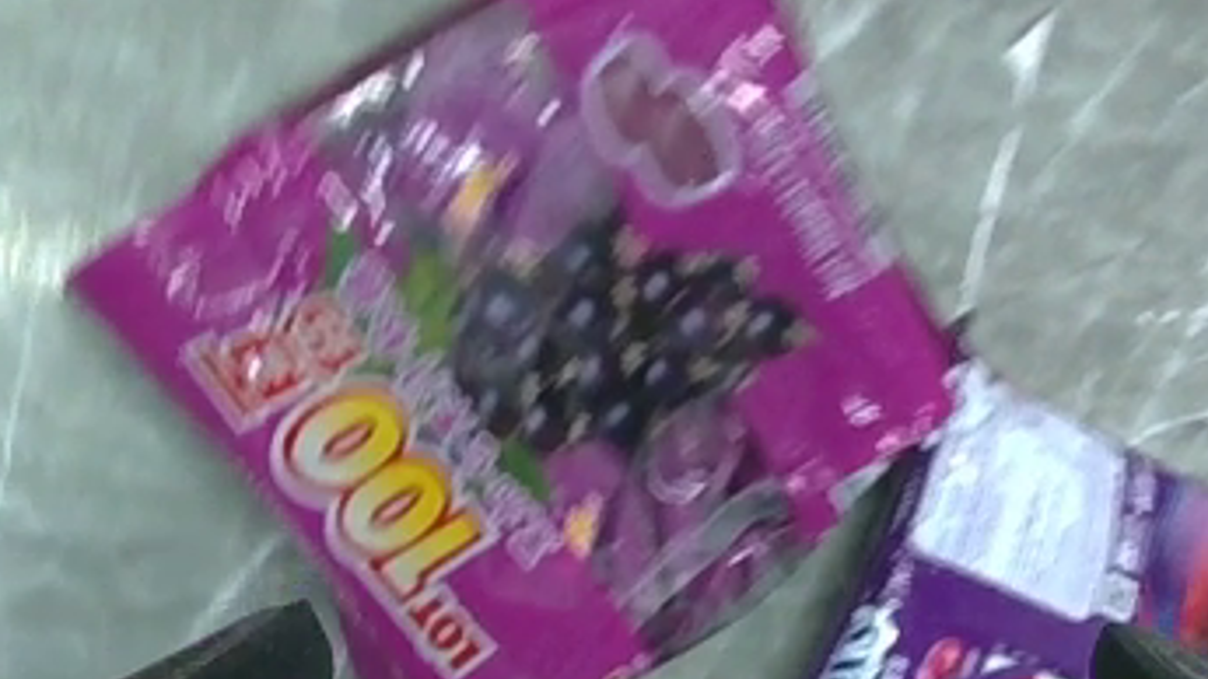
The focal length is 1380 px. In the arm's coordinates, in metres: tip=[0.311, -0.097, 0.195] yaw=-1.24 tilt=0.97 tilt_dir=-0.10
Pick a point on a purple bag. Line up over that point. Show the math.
Purple bag: at (544, 316)
Spot straight below the gripper: (365, 550)
Offset right in the image ≈ 0.038 m
Offset up in the image ≈ 0.047 m
Image right, in the arm's axes = (cos(yaw), sin(yaw)) = (cos(-1.24), sin(-1.24)) = (0.325, -0.946)
Image up, in the arm's axes = (-sin(yaw), cos(yaw)) = (0.946, 0.325)
Move = offset right * image right + offset up * image up = 0.038 * (0.325, -0.946) + 0.047 * (0.946, 0.325) = (0.057, -0.021) m
Target = tip + move = (0.311, -0.097) + (0.057, -0.021) = (0.368, -0.118) m
Distance to move = sqrt(0.057^2 + (-0.021)^2) = 0.061 m
Lined up before the move (within 0.02 m)? 0.061 >= 0.02, so no
